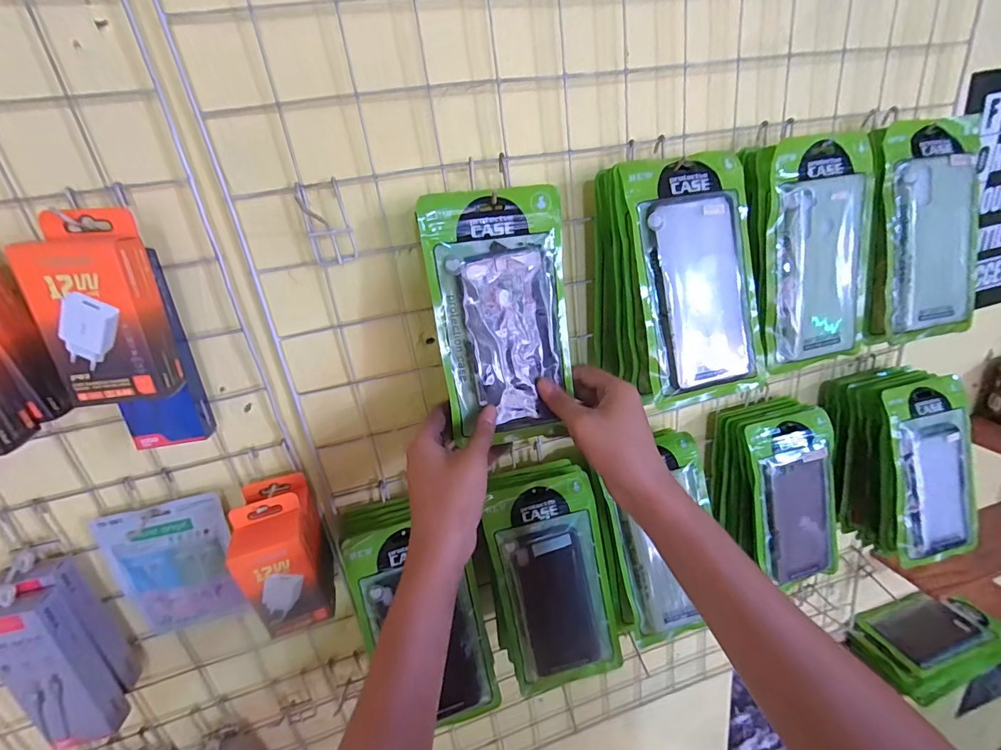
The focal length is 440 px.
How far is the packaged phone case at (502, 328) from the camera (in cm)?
36.7
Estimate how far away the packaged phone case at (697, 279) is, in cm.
37.8
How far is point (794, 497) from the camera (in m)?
0.505
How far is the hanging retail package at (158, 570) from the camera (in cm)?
41.1
